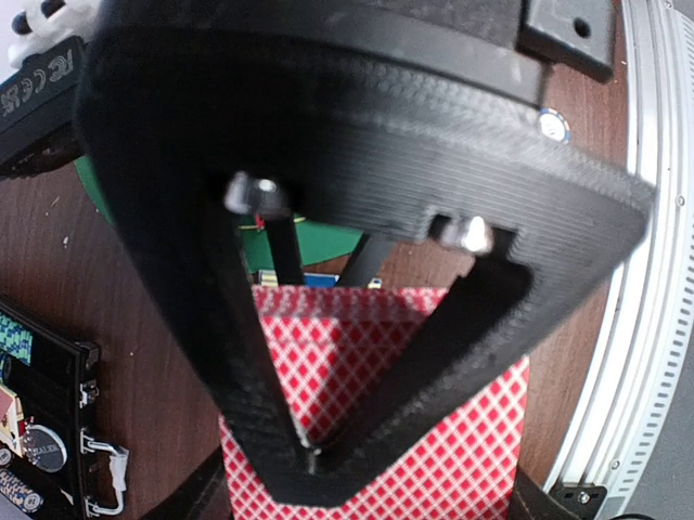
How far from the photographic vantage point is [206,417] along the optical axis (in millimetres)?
291

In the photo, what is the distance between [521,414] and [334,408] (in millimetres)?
36

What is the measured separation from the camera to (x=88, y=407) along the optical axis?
11.00 inches

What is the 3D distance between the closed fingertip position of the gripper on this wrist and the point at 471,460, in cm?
4.0

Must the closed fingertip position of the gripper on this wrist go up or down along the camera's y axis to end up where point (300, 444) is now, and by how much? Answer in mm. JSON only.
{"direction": "up", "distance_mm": 21}

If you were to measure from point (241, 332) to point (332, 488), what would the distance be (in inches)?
1.62

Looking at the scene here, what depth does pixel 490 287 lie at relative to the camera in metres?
0.05

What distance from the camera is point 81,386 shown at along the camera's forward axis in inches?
10.50

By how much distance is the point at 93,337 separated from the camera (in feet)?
0.97

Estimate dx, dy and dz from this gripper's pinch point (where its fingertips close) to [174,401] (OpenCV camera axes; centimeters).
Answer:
(-16.9, 6.7, 19.9)

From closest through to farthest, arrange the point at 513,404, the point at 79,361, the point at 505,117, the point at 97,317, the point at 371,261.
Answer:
the point at 505,117 → the point at 513,404 → the point at 371,261 → the point at 79,361 → the point at 97,317

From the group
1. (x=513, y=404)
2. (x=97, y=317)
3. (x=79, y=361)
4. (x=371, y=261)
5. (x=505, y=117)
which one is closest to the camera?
(x=505, y=117)

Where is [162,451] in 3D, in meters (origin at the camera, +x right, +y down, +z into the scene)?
(-0.191, 0.177, 0.294)

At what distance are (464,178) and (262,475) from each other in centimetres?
6.2

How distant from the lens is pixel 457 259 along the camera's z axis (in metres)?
0.28

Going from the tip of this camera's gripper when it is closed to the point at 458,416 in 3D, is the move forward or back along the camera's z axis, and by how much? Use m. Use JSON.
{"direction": "back", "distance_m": 0.031}

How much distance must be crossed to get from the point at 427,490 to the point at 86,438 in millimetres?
373

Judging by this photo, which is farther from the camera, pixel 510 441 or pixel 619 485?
pixel 619 485

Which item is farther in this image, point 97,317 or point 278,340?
point 97,317

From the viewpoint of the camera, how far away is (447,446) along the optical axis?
6.3 cm

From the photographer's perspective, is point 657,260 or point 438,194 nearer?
point 438,194

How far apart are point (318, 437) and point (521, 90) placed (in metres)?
0.07

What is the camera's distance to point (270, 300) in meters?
0.07

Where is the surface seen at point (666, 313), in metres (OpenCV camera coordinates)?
(0.304, 0.042, 0.267)

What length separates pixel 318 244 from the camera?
28.2cm

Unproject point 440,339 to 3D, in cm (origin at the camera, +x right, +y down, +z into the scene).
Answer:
(1.3, 1.0, 5.3)

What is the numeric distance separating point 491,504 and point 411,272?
0.22 m
